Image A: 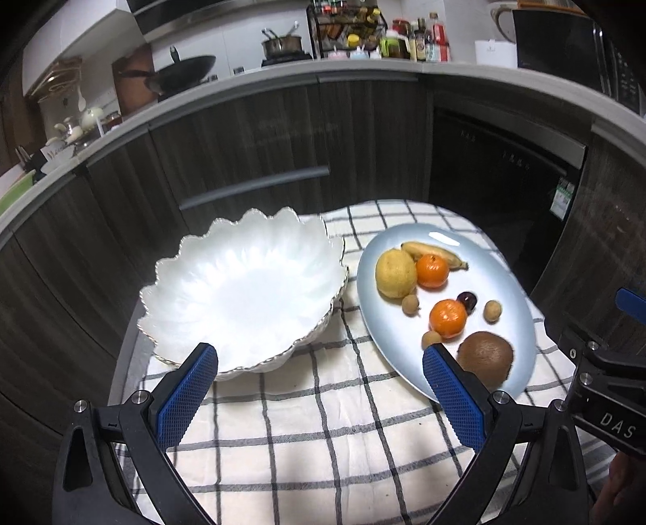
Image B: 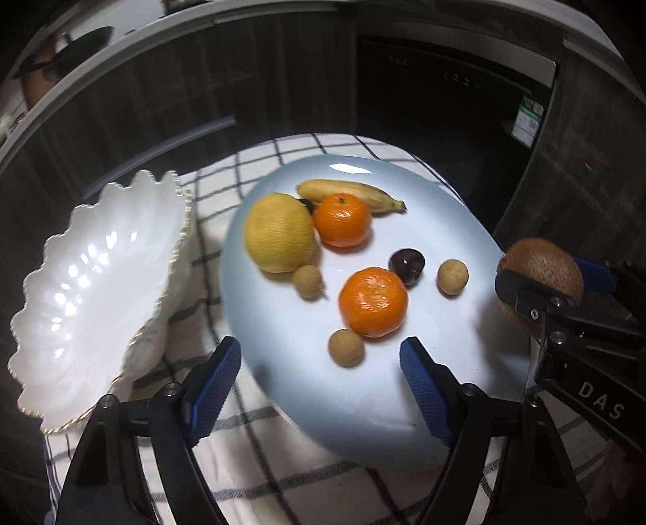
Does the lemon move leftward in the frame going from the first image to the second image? Yes
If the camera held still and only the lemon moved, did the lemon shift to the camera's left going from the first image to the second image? Yes
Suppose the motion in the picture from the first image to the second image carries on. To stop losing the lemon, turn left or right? Left
